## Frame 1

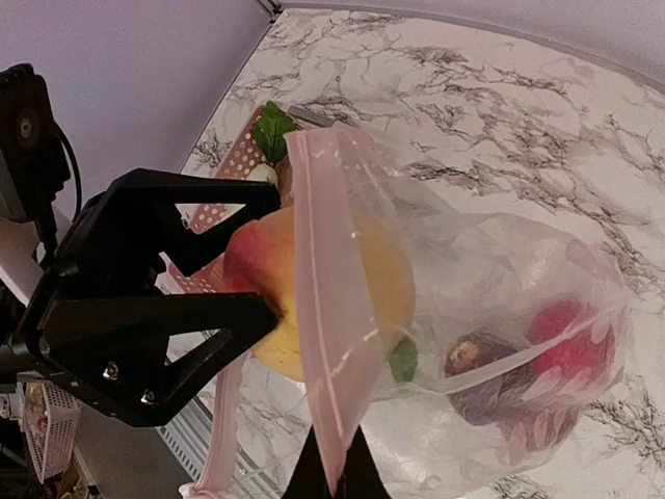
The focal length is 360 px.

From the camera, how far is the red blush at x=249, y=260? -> About 12.5 centimeters.
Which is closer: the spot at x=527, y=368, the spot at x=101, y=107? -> The spot at x=527, y=368.
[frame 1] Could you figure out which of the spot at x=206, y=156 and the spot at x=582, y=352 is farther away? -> The spot at x=206, y=156.
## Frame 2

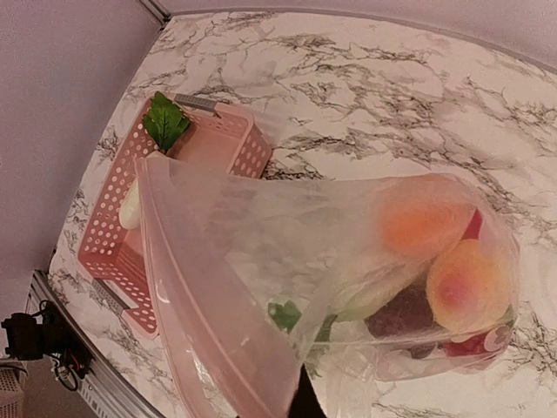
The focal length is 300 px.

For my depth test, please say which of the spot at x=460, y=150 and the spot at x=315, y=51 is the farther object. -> The spot at x=315, y=51.
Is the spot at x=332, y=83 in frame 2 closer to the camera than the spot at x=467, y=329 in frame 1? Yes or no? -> No.
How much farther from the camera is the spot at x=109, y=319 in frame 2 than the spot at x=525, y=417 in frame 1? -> 19.1 centimeters.
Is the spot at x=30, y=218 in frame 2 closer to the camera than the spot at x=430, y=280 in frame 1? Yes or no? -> No.
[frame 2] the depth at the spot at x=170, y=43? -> About 57.0 centimeters.
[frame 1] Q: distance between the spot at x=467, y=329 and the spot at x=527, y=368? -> About 6.5 centimeters.
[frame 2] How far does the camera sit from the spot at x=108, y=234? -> About 43.8 centimeters.
